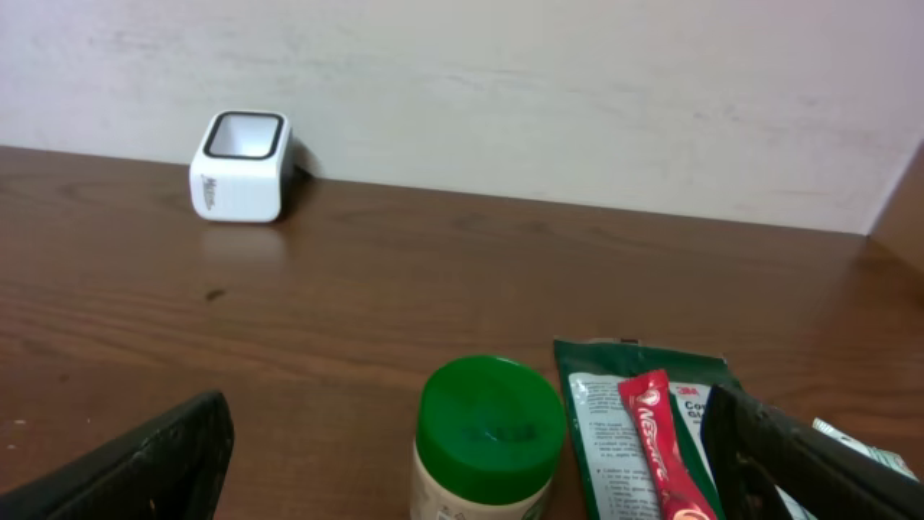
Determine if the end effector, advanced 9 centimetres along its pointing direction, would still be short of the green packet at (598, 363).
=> Yes
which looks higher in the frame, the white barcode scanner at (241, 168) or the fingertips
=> The white barcode scanner at (241, 168) is higher in the frame.
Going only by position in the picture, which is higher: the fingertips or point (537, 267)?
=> Point (537, 267) is higher in the picture.
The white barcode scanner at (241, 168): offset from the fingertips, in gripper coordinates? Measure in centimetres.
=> It's 21.8 centimetres to the left, 4.1 centimetres down and 38.7 centimetres forward in the gripper's frame.
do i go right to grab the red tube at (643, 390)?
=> Yes
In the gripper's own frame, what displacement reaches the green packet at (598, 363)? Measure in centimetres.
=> Using the gripper's own axes, the move from the fingertips to the green packet at (598, 363) is 10.5 centimetres to the right, 14.9 centimetres down and 21.9 centimetres forward.
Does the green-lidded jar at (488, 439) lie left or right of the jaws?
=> Easy: right.
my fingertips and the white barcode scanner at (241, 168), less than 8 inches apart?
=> No
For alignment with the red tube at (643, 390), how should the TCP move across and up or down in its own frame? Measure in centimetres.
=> The sideways and vertical offset from the gripper's axis to the red tube at (643, 390) is 11.9 centimetres to the right and 13.3 centimetres down.
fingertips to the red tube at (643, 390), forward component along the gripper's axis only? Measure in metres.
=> Roughly 0.170 metres ahead of the tips.
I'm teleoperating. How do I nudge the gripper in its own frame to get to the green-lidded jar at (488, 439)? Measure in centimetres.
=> In the end effector's own frame, reaching the green-lidded jar at (488, 439) takes a move of 1.2 centimetres to the right, 7.8 centimetres down and 7.4 centimetres forward.
